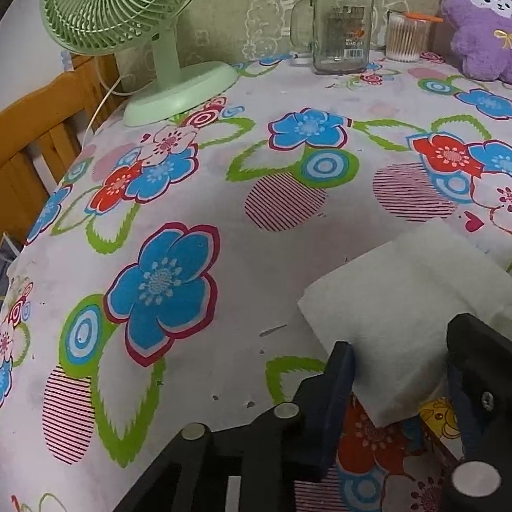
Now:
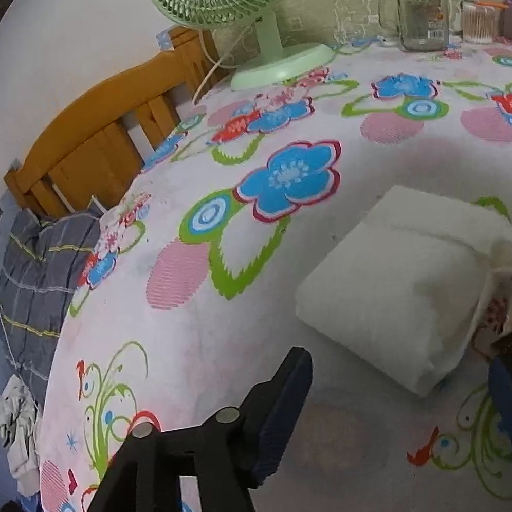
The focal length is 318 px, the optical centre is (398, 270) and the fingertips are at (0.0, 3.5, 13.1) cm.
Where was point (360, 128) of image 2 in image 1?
[245, 202]
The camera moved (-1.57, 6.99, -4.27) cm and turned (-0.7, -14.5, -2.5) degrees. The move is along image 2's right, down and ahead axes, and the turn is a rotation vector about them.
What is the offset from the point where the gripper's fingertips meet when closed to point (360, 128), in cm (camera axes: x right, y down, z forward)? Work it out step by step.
Same point in image 1: (245, 202)
Lens distortion: too large to triangulate
Depth ≈ 24.8 cm
Right of the camera ≈ -3.2 cm
Down from the camera ≈ -12.1 cm
From the fingertips = (right, down, depth) - fingertips = (-3.2, -12.1, 24.8) - (0.0, 3.5, 13.1) = (-3.2, -15.6, 11.7) cm
Between the fingers? no
